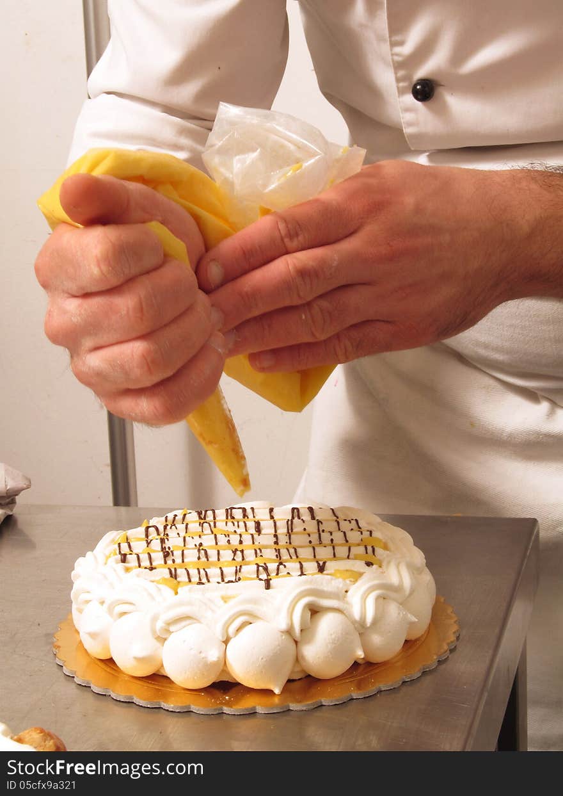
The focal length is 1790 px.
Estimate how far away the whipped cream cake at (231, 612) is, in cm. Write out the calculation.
Edge pixels: (71, 598), (435, 598)
True span ≈ 20.2 cm
Apparent span = 435 − 71 = 364 px
Distance = focal length × true span / apparent span = 1790 × 20.2 / 364 = 99.3 cm
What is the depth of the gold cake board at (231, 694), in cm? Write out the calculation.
Edge pixels: (55, 658), (458, 638)
True span ≈ 21.9 cm
Apparent span = √((458 − 55)² + (658 − 638)²) = 403 px
Distance = focal length × true span / apparent span = 1790 × 21.9 / 403 = 97.3 cm
